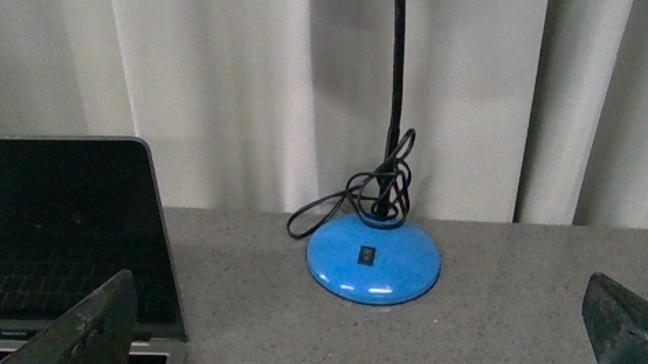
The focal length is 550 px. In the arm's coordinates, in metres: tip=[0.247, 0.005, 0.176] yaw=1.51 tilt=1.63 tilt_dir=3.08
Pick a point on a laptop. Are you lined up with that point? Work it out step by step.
Laptop: pixel (4, 282)
Going straight down, the gripper lands: below the image
Error right in the image ≈ -0.246 m
Error up in the image ≈ 0.257 m
Image right, in the arm's axes = (cos(yaw), sin(yaw)) = (cos(1.51), sin(1.51)) = (0.061, 0.998)
Image up, in the arm's axes = (-sin(yaw), cos(yaw)) = (-0.998, 0.061)
Move = error right × image right + error up × image up = -0.246 × (0.061, 0.998) + 0.257 × (-0.998, 0.061) = (-0.271, -0.230) m
Target = tip + move = (0.247, 0.005) + (-0.271, -0.230) = (-0.024, -0.225) m
Length of the move = √((-0.271)² + (-0.230)²) = 0.355 m
Lined up (within 0.02 m)? 0.355 ≥ 0.02, so no
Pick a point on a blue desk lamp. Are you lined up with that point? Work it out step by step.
Blue desk lamp: pixel (376, 260)
Going straight down, the gripper lands: below the image
Error right in the image ≈ 0.056 m
Error up in the image ≈ 0.352 m
Image right, in the arm's axes = (cos(yaw), sin(yaw)) = (cos(1.51), sin(1.51)) = (0.061, 0.998)
Image up, in the arm's axes = (-sin(yaw), cos(yaw)) = (-0.998, 0.061)
Move = error right × image right + error up × image up = 0.056 × (0.061, 0.998) + 0.352 × (-0.998, 0.061) = (-0.348, 0.077) m
Target = tip + move = (0.247, 0.005) + (-0.348, 0.077) = (-0.101, 0.082) m
Length of the move = √((-0.348)² + 0.077²) = 0.356 m
Lined up (within 0.02 m)? 0.356 ≥ 0.02, so no
